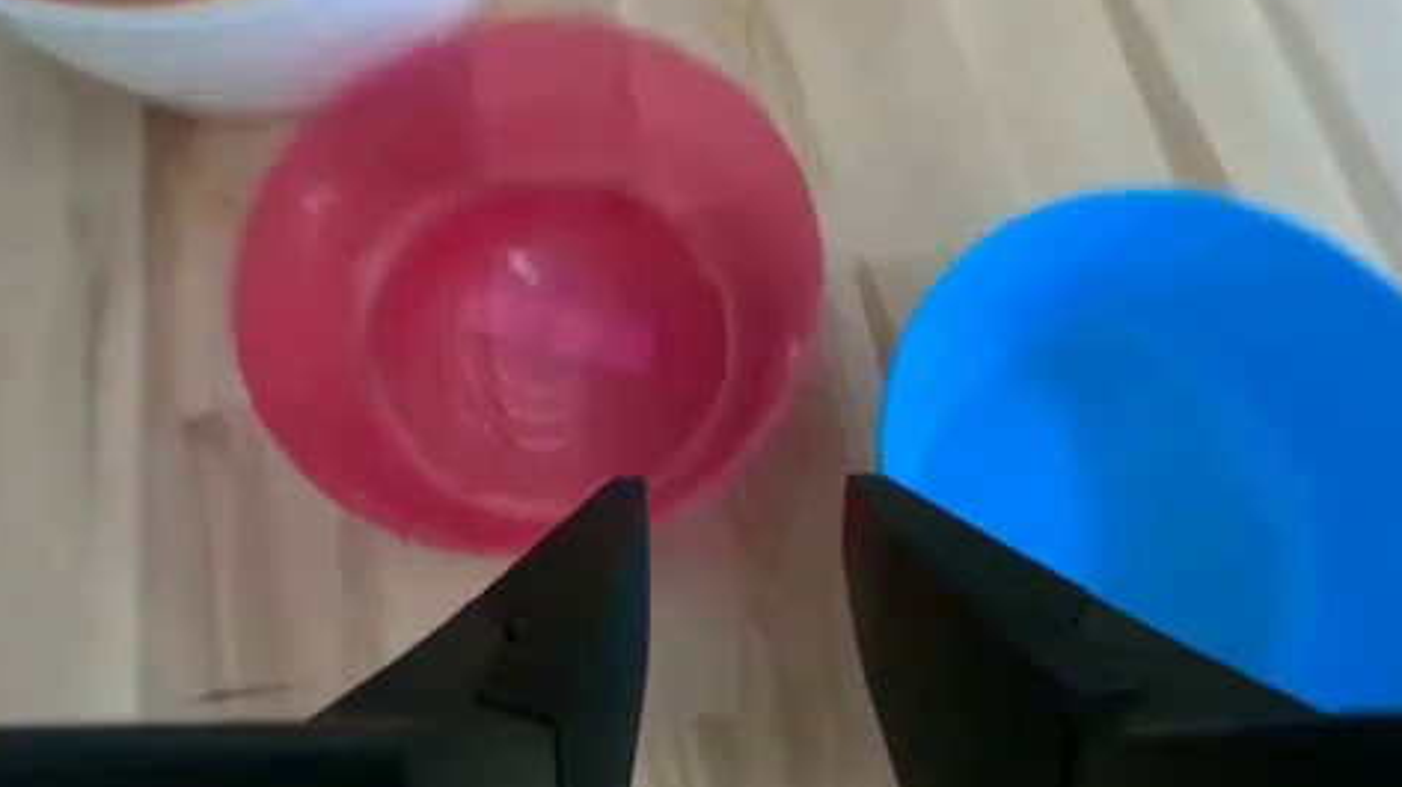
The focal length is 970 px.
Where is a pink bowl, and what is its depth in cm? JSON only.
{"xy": [527, 274], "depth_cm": 23.7}
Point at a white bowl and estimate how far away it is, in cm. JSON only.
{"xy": [250, 51], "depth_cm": 21.2}
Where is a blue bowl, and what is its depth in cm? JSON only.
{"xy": [1189, 405], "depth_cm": 22.6}
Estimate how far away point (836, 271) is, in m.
0.24
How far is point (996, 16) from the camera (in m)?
0.27
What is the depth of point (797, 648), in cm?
20.8
